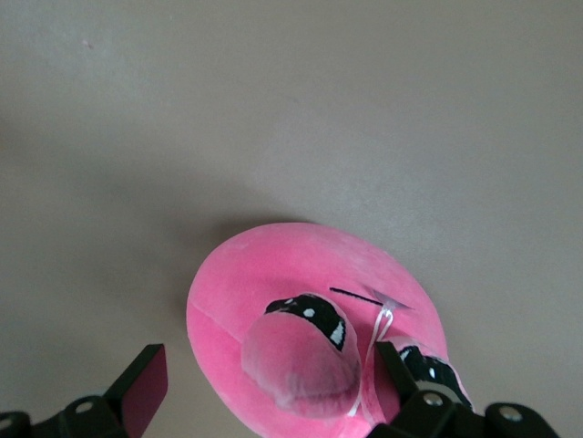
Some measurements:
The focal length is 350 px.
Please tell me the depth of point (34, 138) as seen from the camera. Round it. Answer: 12 inches
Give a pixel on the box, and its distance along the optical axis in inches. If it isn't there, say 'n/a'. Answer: n/a
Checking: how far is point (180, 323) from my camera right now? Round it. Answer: 13 inches
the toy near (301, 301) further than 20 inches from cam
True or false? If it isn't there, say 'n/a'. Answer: False
